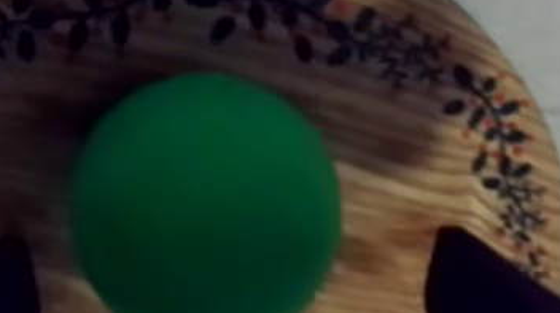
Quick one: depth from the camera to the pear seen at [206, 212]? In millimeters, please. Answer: 123
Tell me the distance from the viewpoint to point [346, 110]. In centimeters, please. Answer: 17.2
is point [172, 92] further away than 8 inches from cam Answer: nope
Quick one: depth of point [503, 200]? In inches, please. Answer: 7.8
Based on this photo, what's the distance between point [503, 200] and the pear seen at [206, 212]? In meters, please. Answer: 0.116
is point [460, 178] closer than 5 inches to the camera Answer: nope
